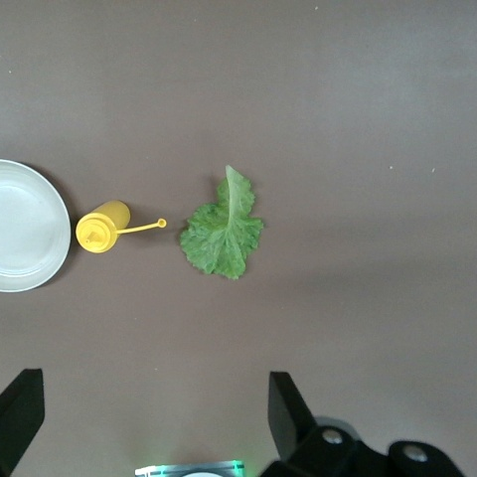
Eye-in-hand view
To centre the yellow squeeze bottle at pixel column 99, row 228 in a zoomed-in view, which direction should the image itself be dragged, right or left?
Answer: Right
With left and right reversed by mistake, which of the leaf at pixel column 221, row 234 or the yellow squeeze bottle at pixel column 99, row 228 would be picked as 'the one on the right'?
Answer: The yellow squeeze bottle
